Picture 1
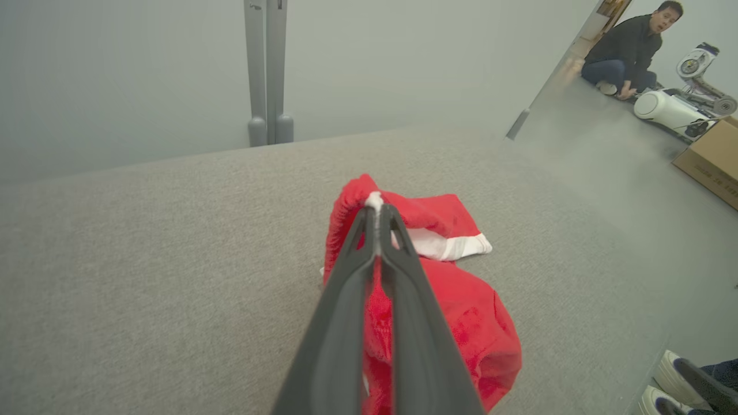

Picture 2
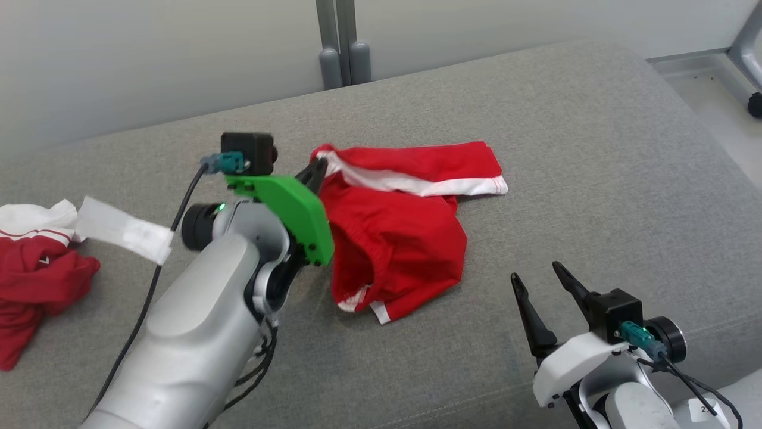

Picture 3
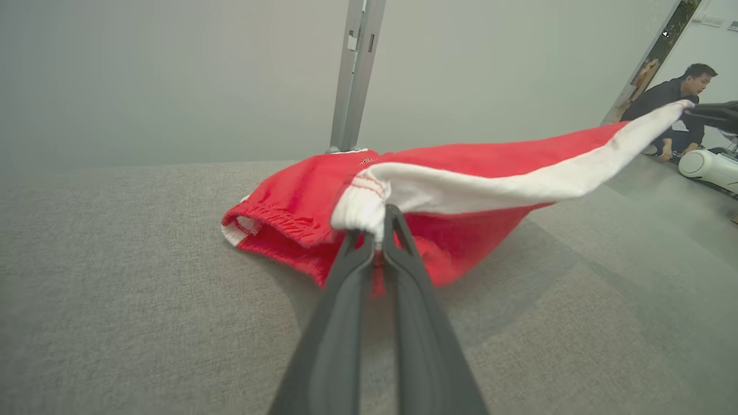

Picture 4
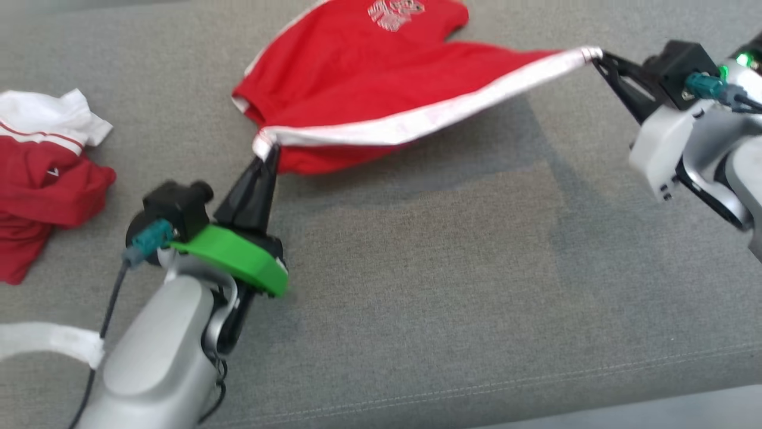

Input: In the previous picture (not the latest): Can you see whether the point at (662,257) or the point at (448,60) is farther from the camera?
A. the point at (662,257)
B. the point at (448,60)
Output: B. the point at (448,60)
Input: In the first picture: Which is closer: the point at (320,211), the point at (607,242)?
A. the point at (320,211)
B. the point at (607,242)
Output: A. the point at (320,211)
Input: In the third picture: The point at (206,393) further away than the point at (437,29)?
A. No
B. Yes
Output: A. No
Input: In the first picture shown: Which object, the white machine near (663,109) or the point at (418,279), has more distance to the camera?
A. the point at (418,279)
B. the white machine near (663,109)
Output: B. the white machine near (663,109)
